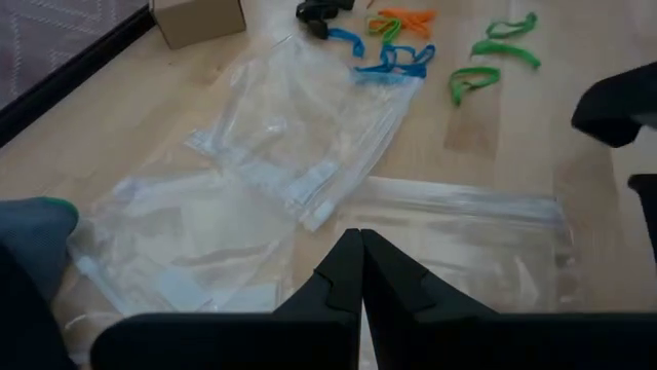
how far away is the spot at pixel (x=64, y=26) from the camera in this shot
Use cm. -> 91.7 cm
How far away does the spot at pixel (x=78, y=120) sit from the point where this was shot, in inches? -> 14.0 in
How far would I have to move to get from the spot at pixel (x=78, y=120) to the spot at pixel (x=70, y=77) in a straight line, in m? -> 0.075 m
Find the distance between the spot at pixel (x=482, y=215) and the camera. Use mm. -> 247 mm
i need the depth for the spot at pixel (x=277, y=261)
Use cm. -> 23.8 cm
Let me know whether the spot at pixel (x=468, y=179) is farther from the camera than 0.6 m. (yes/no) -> No
